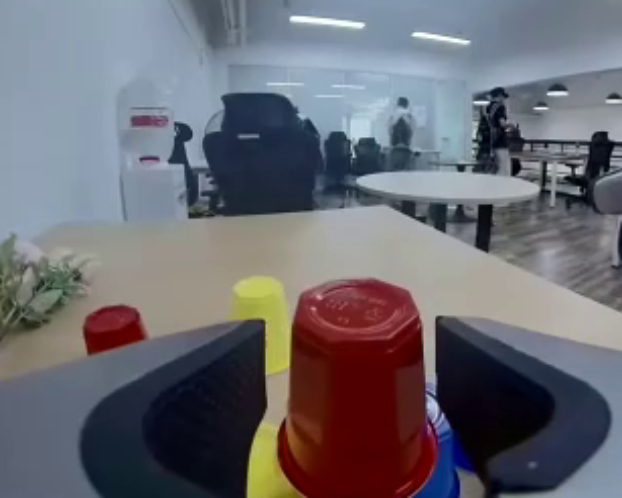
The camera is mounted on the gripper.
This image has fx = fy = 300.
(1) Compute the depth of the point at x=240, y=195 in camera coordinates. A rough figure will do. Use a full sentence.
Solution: The range from the camera to the point at x=240, y=195 is 4 ft.
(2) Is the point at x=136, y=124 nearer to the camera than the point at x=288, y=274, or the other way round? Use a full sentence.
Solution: Of the point at x=288, y=274 and the point at x=136, y=124, the lower depth value goes to the point at x=288, y=274.
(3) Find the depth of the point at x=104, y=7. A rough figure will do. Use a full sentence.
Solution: The distance from the camera to the point at x=104, y=7 comes out to 3 ft.
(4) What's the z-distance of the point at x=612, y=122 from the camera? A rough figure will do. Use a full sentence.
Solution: The estimated depth of the point at x=612, y=122 from the camera is 11 ft.
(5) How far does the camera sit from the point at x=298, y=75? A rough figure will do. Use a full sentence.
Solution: From where the picture was taken, the point at x=298, y=75 is about 16 ft away.
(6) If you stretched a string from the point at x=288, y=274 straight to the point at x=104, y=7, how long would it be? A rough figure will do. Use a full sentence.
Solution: The vector from the point at x=288, y=274 to the point at x=104, y=7 has a length of 5 ft.
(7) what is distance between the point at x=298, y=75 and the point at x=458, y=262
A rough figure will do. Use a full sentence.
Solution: Going straight from the point at x=298, y=75 to the point at x=458, y=262 covers 17 ft.
